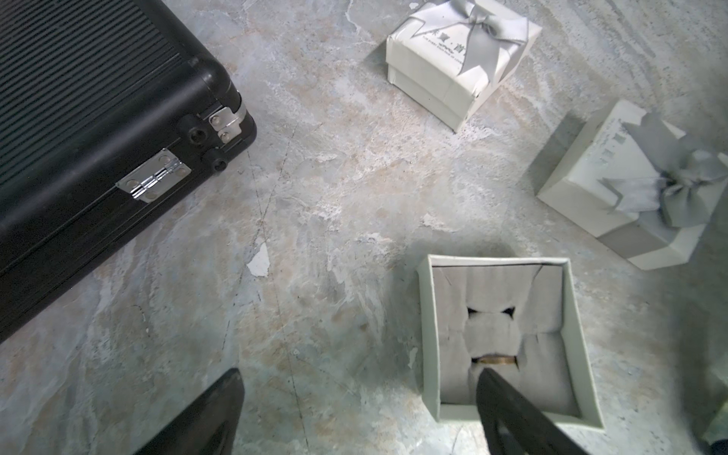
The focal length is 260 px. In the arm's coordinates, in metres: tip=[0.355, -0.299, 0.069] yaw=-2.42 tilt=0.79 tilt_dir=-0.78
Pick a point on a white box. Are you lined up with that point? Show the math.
White box: pixel (577, 359)
Spot straight below the gripper: (366, 355)
Offset right in the image ≈ 0.101 m
Offset up in the image ≈ 0.002 m
Image right, in the arm's axes = (cos(yaw), sin(yaw)) = (cos(-2.42), sin(-2.42)) = (-0.751, -0.661)
Image up, in the arm's axes = (-sin(yaw), cos(yaw)) = (0.661, -0.751)
Move = offset right · image right + offset up · image up = 0.101 · (-0.751, -0.661) + 0.002 · (0.661, -0.751) = (-0.075, -0.068) m
New position = tip + move = (0.355, -0.299) + (-0.075, -0.068) = (0.280, -0.367) m
Distance to move = √((-0.075)² + (-0.068)²) = 0.101 m
Lined up (within 0.02 m)? 0.101 ≥ 0.02, so no
